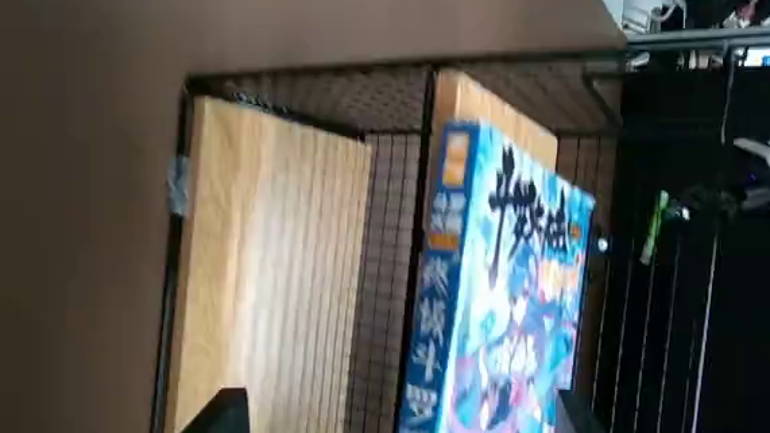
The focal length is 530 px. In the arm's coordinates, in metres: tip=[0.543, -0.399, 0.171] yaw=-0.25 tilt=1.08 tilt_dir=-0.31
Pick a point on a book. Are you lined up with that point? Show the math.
Book: pixel (490, 358)
Going straight down, the gripper lands at: (89, 312)
Offset right in the picture ~ 0.055 m
Offset up in the picture ~ -0.007 m
Picture right, in the arm's axes = (cos(yaw), sin(yaw)) = (cos(-0.25), sin(-0.25)) = (0.969, -0.247)
Picture up, in the arm's axes = (-sin(yaw), cos(yaw)) = (0.247, 0.969)
Move = offset right * picture right + offset up * picture up = 0.055 * (0.969, -0.247) + (-0.007) * (0.247, 0.969) = (0.052, -0.020) m
Goal = tip + move = (0.543, -0.399) + (0.052, -0.020) = (0.595, -0.419) m
Distance to move = sqrt(0.052**2 + (-0.020)**2) = 0.056 m
Lined up (within 0.02 m)? 0.056 >= 0.02, so no
